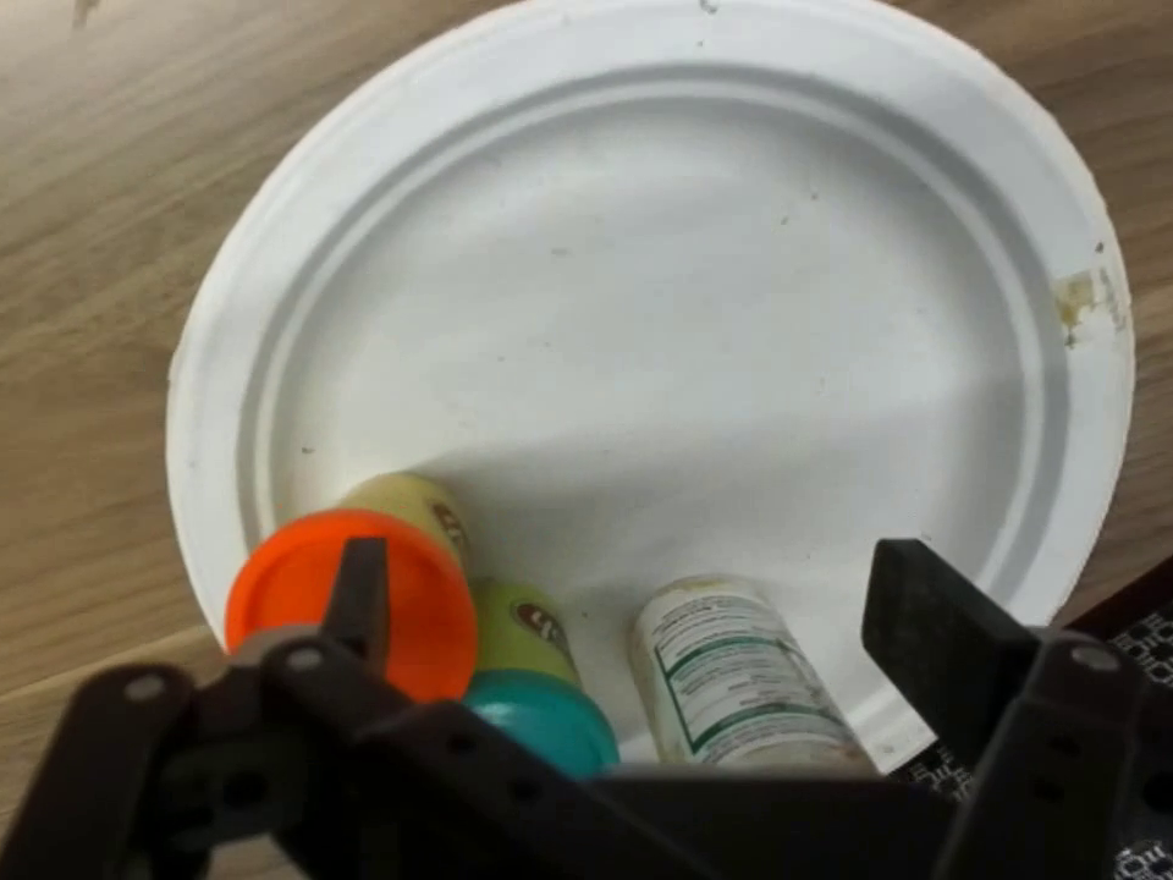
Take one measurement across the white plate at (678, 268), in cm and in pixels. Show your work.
True span ≈ 20.9 cm
Opposite edges: (177, 348), (1131, 398)
Span in the image = sqrt((1131 - 177)^2 + (398 - 348)^2) = 955 px
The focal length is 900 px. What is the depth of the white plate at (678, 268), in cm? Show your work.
Depth = focal length * true span / span in the image = 900 * 20.9 / 955 = 19.7 cm
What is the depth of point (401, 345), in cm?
21.0
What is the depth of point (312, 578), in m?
0.17
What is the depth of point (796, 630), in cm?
24.2
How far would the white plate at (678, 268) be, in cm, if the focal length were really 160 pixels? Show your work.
Depth = focal length * true span / span in the image = 160 * 20.9 / 955 = 3.5 cm
